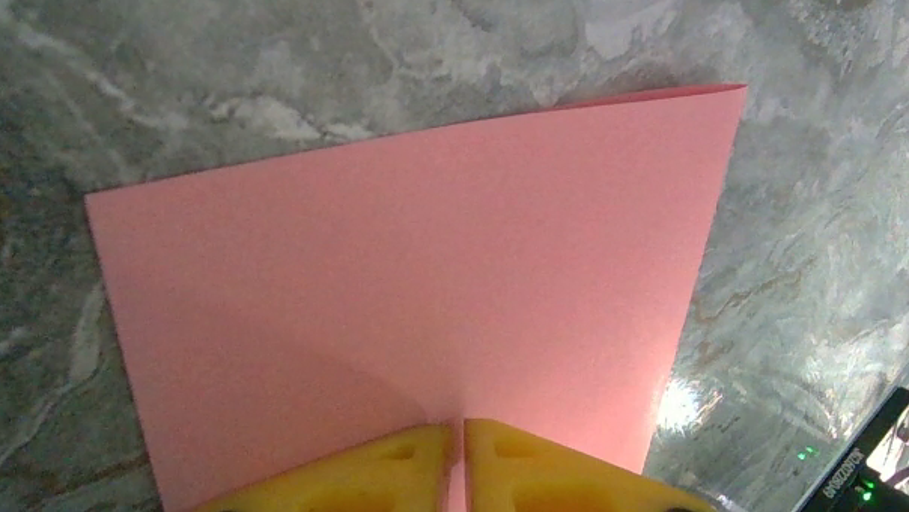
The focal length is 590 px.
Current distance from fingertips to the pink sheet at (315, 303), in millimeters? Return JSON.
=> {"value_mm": 40}
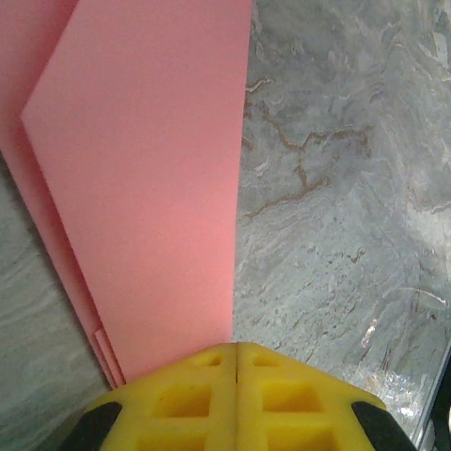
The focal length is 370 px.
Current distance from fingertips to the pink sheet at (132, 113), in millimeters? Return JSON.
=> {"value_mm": 64}
